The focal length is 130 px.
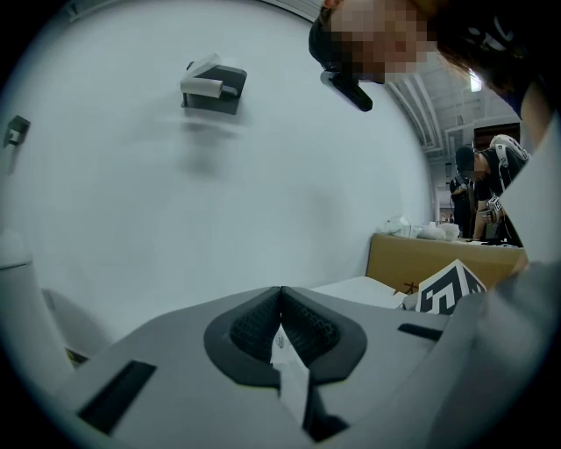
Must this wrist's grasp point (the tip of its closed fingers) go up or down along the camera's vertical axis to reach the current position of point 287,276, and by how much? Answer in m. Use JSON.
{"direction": "down", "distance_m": 0.138}

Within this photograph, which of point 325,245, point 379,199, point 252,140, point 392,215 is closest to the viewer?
point 252,140

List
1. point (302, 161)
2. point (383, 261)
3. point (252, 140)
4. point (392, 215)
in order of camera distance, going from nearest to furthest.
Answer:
point (252, 140)
point (302, 161)
point (383, 261)
point (392, 215)

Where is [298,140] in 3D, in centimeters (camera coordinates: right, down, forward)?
(6.2, -30.0, 43.5)

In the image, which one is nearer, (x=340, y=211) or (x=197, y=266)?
(x=197, y=266)

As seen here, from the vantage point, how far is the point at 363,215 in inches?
24.20

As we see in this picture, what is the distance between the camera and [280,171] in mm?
414

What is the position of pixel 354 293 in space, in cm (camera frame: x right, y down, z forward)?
(21.8, 21.0, 33.8)

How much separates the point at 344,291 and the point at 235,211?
398 mm

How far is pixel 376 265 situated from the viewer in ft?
2.025

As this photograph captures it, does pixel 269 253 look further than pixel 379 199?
No

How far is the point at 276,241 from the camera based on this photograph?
42.5 centimetres

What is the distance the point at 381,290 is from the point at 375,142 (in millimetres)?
847

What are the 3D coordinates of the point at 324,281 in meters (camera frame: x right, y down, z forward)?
(0.187, 0.251, 0.530)

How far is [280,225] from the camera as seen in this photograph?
0.428 metres

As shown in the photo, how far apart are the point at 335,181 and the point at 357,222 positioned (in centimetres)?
23.6

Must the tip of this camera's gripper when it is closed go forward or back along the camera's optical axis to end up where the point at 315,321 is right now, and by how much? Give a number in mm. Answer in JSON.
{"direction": "back", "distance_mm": 44}

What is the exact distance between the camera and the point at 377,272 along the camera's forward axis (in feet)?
1.993

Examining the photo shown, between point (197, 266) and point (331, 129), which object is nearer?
point (197, 266)

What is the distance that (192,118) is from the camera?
0.288 meters

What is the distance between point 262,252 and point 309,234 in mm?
185

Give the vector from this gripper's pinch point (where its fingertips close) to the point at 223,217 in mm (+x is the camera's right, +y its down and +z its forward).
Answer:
(-171, -70, 242)

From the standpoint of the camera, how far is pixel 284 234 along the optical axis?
1.426 feet

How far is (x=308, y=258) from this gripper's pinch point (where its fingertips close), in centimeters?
39.1

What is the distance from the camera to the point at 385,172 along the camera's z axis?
0.711 m

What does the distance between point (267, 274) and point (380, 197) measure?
30.50 inches

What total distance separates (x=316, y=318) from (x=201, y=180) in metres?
0.390
